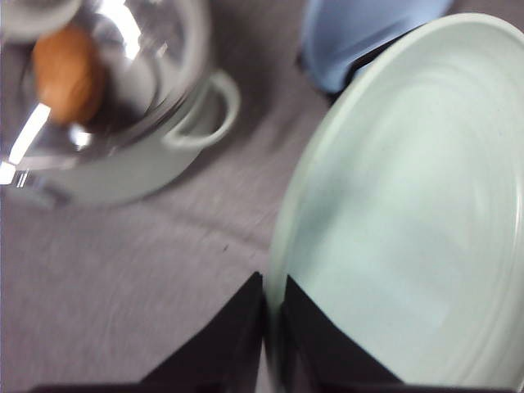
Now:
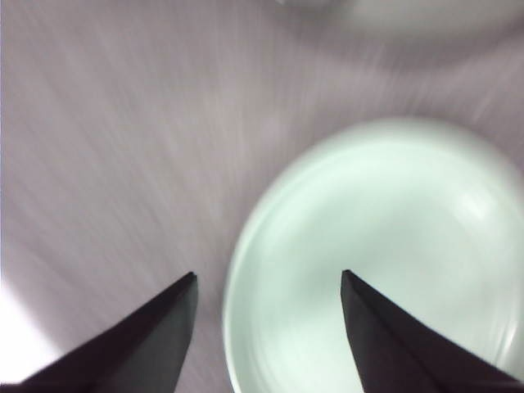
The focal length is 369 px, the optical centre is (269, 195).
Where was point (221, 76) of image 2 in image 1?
[48, 244]
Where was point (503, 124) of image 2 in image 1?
[238, 200]
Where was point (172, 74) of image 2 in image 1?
[19, 254]
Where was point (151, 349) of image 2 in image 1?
on the gripper
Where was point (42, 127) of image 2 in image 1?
out of view
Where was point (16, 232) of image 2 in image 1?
out of view
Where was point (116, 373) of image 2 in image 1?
on the gripper
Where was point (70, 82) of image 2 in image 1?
out of view
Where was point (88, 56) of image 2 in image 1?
out of view
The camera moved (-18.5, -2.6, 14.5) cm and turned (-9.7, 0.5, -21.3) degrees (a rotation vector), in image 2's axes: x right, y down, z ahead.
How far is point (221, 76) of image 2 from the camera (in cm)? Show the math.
Match in image 1: (48, 244)
Lens distortion: small
Corrected for the turn = (48, 244) rotated by (9.7, -0.5, 21.3) degrees = (50, 97)
Shift in x = 50 - 221 = -171 px
Pixels from centre = 50 - 269 = -219 px
Depth = (focal length · move right - pixels from centre · move ahead) / shift = (369 · (-18.5) - (-219) · 14.5) / (-171) = (-6826.5 - (-3175.5)) / (-171) = -3651 / (-171) = 21.4 cm
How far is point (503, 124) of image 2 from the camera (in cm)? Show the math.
Match in image 1: (238, 200)
Lens distortion: small
Corrected for the turn = (238, 200) rotated by (9.7, -0.5, 21.3) degrees = (246, 126)
Shift in x = 246 - 503 = -257 px
Pixels from centre = 246 - 269 = -23 px
Depth = (focal length · move right - pixels from centre · move ahead) / shift = (369 · (-18.5) - (-23) · 14.5) / (-257) = (-6826.5 - (-333.5)) / (-257) = -6493 / (-257) = 25.3 cm
